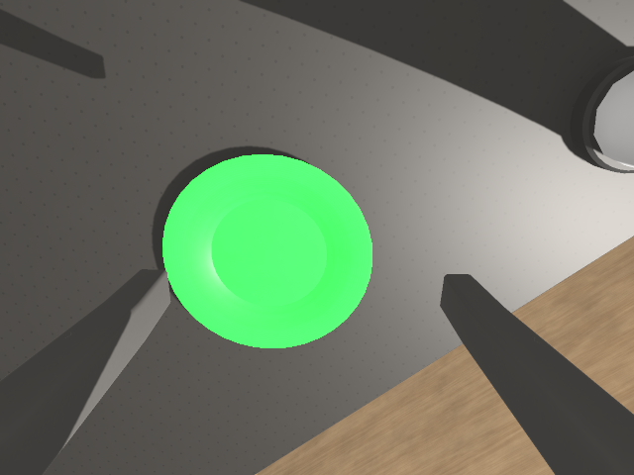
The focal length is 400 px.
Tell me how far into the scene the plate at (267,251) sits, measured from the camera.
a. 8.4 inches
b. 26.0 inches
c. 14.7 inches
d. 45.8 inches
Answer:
c
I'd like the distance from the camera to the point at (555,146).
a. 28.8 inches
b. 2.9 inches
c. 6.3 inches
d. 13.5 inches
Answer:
d
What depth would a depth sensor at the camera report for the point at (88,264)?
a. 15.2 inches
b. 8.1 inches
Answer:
a
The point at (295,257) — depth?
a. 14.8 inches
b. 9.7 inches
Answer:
a
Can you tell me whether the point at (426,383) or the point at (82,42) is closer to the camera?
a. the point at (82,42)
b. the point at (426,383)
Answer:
a
